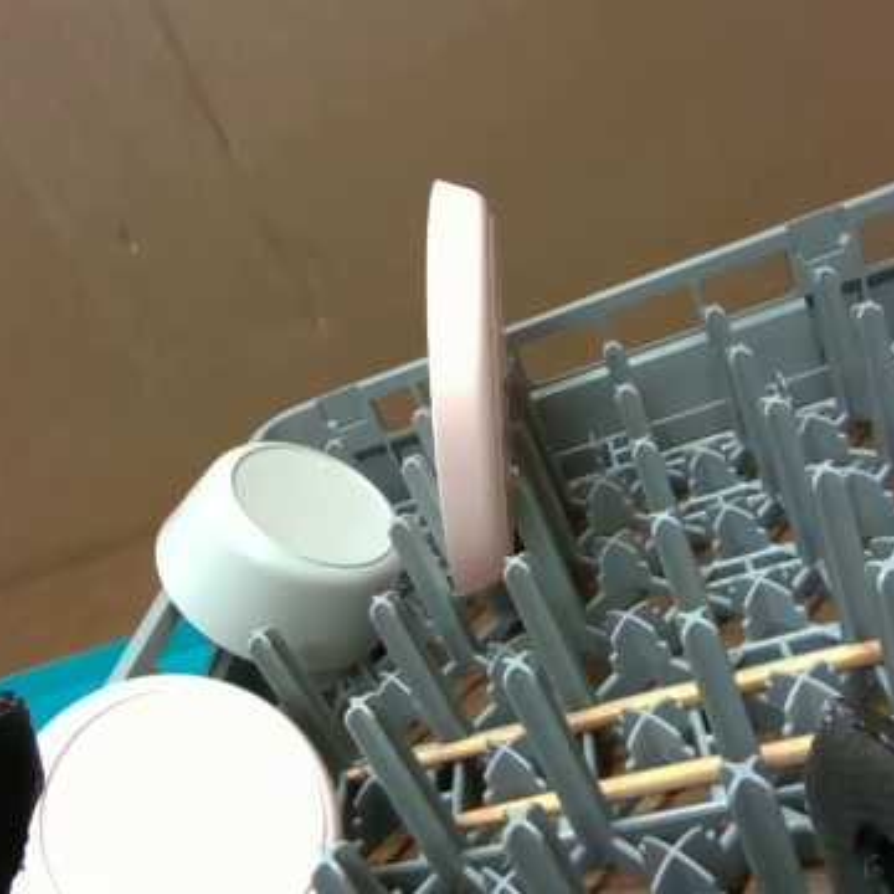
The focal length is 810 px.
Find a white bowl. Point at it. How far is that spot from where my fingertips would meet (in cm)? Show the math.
Where the fingertips would meet: at (418, 739), depth ≈ 9.5 cm
White bowl: at (274, 550), depth ≈ 33.6 cm
Forward = object depth - fingertip depth = 33.6 - 9.5 = 24.1 cm
Right of the fingertips ≈ -6.0 cm
Down from the fingertips ≈ 0.9 cm
Straight-line distance = sqrt(forward^2 + right^2 + down^2) = sqrt(24.1^2 + (-6.0)^2 + 0.9^2) = 24.9 cm
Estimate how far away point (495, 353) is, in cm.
29.3
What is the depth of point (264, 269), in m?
0.592
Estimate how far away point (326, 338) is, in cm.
61.4
